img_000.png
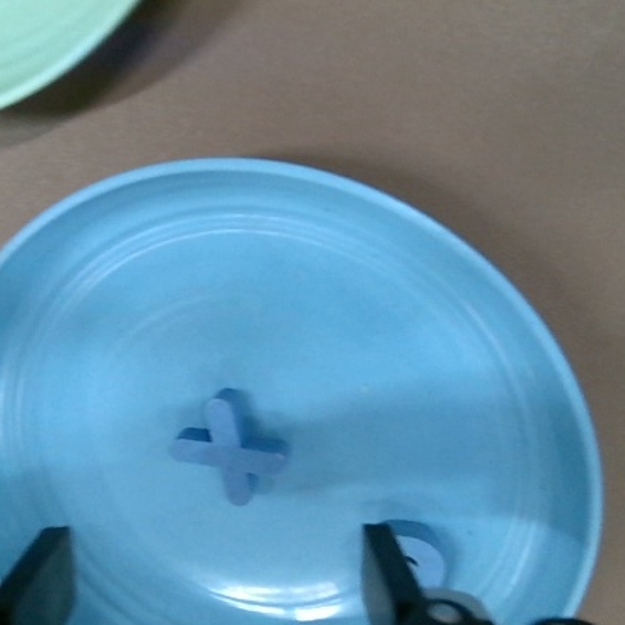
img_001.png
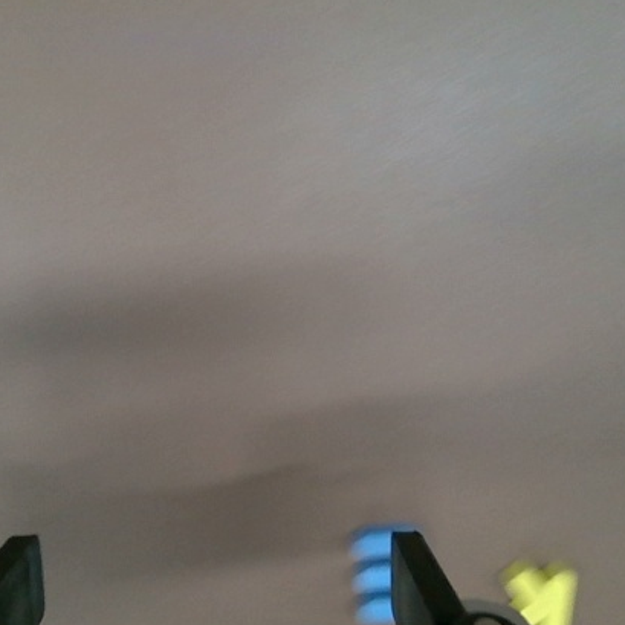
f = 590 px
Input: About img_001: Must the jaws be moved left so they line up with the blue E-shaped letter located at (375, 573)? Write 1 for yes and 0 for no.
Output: 0
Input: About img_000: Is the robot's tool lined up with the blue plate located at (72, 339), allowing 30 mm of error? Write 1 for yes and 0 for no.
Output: 0
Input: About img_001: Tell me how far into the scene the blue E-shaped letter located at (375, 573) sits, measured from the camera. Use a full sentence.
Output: Seen from the camera, the blue E-shaped letter located at (375, 573) lies at a depth of 235 mm.
